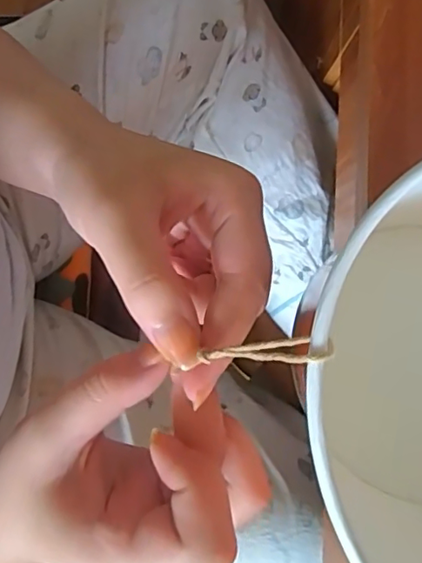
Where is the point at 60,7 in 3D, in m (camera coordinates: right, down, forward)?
(-0.143, -0.260, 0.464)

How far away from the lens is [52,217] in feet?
1.68

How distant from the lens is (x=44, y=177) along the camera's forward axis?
0.24 m

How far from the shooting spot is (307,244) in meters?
0.52

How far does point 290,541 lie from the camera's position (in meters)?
0.52

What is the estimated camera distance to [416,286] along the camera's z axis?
316mm

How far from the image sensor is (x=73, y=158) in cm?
21.2

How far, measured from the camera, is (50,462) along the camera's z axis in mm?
223

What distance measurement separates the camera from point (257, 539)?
20.12 inches

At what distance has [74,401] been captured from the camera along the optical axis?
0.724ft
